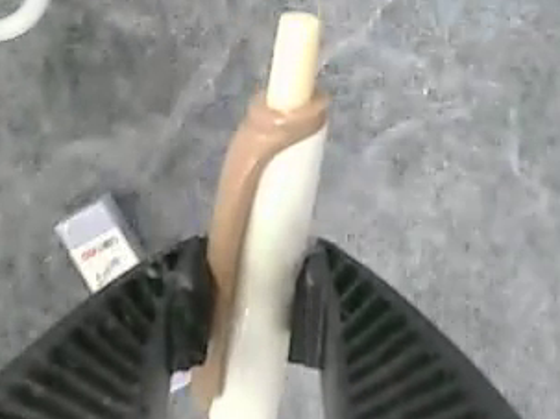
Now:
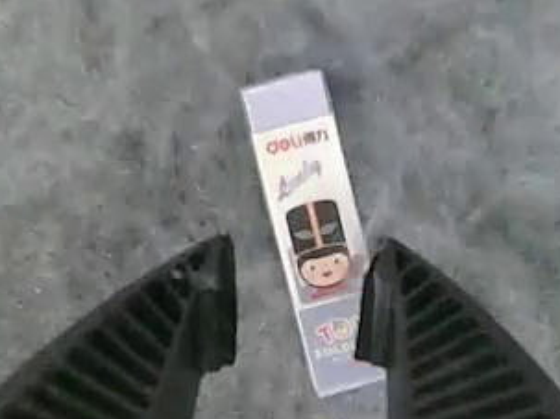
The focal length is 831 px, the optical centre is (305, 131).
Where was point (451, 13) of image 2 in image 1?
[187, 132]
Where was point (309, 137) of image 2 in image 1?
[106, 243]
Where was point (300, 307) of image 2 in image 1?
hidden
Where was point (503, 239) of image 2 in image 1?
hidden
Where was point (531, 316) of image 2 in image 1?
hidden
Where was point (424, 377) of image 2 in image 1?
on the gripper
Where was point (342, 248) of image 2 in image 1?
hidden
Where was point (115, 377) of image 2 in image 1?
on the gripper
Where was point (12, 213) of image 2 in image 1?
out of view
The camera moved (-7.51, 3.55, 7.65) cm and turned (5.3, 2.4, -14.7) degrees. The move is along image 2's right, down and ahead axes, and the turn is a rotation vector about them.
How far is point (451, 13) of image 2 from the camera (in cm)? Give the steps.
Same point in image 1: (187, 132)
Lens distortion: small
Without the rotation = (187, 132) rotated by (-5.3, -2.4, 14.7) degrees = (145, 174)
Parallax in x = 145 − 451 = -306 px
Pixels from centre = 145 − 305 = -160 px
Depth = (focal length × move right − pixels from centre × move ahead) / parallax = (831 × (-7.51) − (-160) × 7.65) / (-306) = (-6240.81 − (-1224)) / (-306) = -5016.81 / (-306) = 16.4 cm
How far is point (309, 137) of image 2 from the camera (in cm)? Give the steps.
Same point in image 1: (106, 243)
Lens distortion: small
Without the rotation = (106, 243) rotated by (-5.3, -2.4, 14.7) degrees = (34, 263)
Parallax in x = 34 − 309 = -275 px
Pixels from centre = 34 − 305 = -271 px
Depth = (focal length × move right − pixels from centre × move ahead) / parallax = (831 × (-7.51) − (-271) × 7.65) / (-275) = (-6240.81 − (-2073.15)) / (-275) = -4167.66 / (-275) = 15.2 cm
